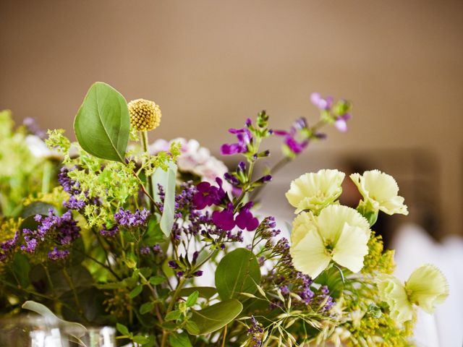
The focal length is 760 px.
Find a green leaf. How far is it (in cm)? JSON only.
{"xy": [103, 123], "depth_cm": 50.3}
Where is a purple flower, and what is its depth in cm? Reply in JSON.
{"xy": [294, 134], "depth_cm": 51.5}
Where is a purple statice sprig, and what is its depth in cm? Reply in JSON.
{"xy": [51, 234], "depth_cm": 52.6}
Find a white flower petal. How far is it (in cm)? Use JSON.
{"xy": [309, 254], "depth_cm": 49.0}
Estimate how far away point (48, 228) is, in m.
0.520
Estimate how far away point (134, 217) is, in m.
0.500
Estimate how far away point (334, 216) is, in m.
0.497
